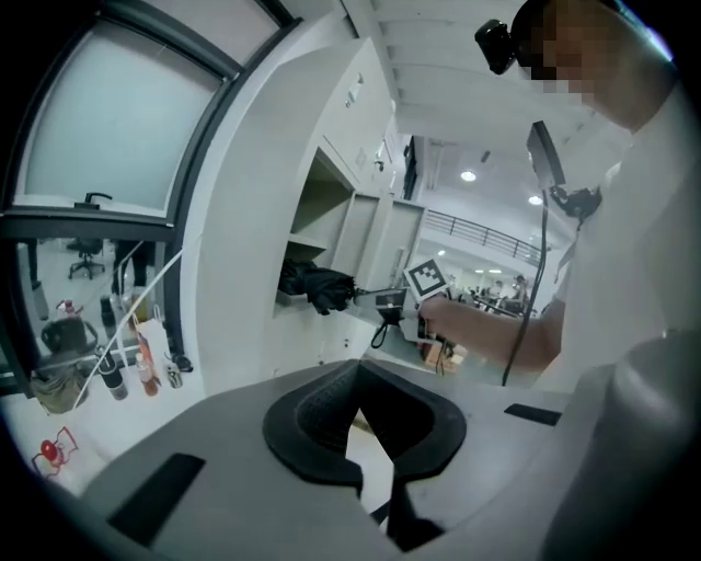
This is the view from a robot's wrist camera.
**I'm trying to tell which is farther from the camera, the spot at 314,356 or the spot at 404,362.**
spot at 404,362

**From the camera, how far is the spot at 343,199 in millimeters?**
569

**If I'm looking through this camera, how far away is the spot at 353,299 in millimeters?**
378

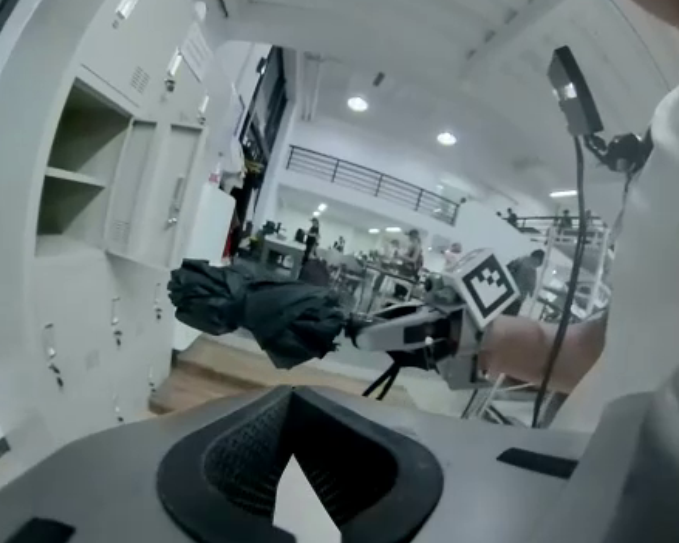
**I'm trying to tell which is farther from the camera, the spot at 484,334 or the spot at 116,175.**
spot at 116,175

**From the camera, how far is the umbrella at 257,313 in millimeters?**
251

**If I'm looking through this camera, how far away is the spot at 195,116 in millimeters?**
760

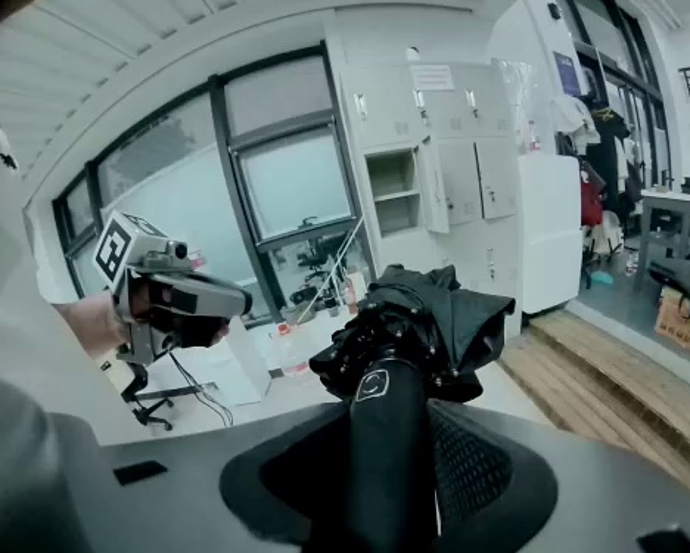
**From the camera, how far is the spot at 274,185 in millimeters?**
1840

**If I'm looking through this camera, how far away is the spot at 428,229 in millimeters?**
1068

